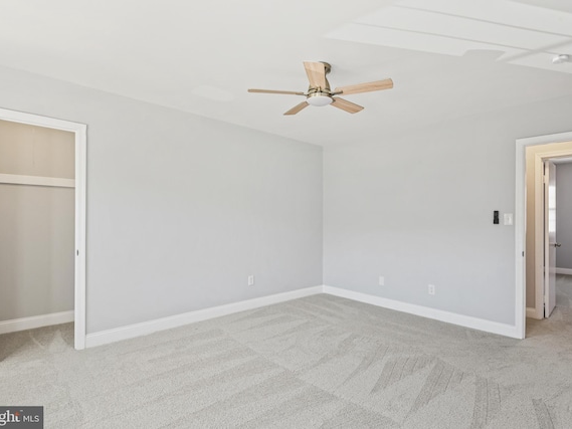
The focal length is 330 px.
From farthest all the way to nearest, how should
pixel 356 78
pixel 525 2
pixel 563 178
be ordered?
pixel 563 178 > pixel 356 78 > pixel 525 2

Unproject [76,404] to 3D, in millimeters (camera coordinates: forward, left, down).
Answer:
(2213, 1374, 1251)

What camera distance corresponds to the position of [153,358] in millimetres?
2914

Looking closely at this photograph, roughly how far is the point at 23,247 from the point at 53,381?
6.44 feet

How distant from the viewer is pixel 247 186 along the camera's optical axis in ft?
14.5

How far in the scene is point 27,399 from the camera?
7.45 feet

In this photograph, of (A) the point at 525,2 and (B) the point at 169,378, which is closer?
(A) the point at 525,2

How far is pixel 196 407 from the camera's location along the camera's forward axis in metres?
2.16

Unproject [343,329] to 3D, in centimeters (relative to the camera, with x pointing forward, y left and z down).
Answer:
(360, -63, 126)

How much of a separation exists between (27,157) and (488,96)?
494 centimetres

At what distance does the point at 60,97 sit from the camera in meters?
3.04

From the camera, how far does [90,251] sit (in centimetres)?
319

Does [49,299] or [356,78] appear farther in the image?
[49,299]

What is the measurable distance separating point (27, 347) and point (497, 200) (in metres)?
4.94

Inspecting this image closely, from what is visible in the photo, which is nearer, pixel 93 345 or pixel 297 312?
pixel 93 345

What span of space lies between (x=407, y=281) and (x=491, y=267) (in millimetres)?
1022

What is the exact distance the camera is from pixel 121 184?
11.1ft

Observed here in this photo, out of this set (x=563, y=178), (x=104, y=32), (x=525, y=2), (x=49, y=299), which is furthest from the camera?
(x=563, y=178)

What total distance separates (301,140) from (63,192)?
317 cm

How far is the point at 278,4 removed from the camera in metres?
1.88

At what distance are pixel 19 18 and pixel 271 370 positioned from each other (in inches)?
117

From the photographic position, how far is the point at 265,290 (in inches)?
182

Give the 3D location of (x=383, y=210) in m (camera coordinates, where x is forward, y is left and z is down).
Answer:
(4.59, -1.37, -0.06)
